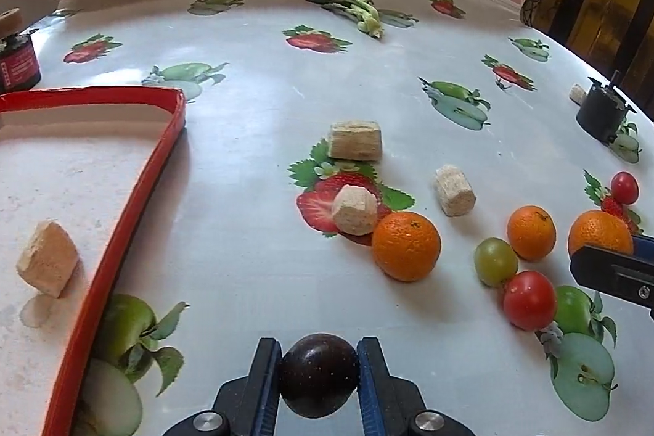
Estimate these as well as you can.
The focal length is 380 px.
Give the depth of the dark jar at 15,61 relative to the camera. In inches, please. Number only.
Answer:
10.1
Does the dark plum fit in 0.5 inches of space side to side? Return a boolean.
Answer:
False
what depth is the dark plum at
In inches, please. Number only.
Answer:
4.3
